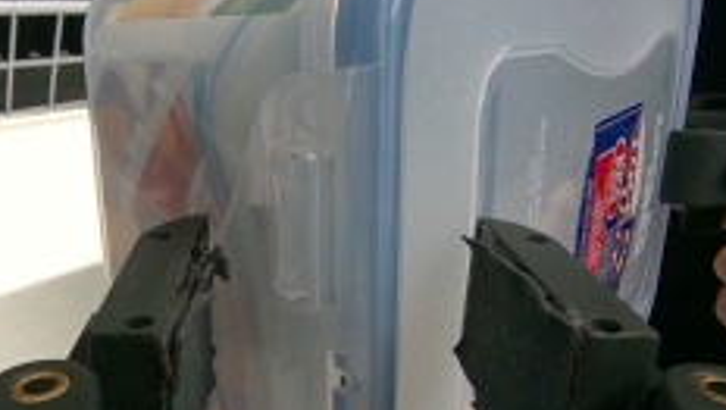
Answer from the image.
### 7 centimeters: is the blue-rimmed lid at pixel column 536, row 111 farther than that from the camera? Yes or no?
yes

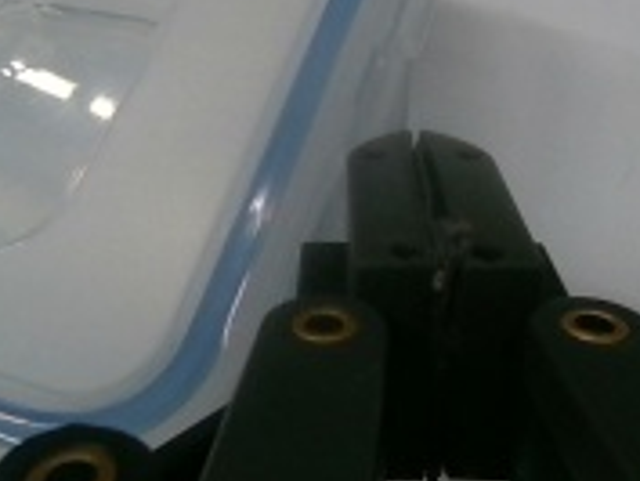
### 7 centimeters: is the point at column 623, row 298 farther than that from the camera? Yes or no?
yes

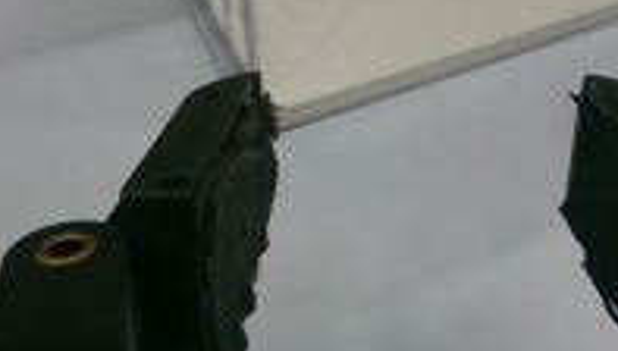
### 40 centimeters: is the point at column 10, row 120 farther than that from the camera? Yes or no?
no

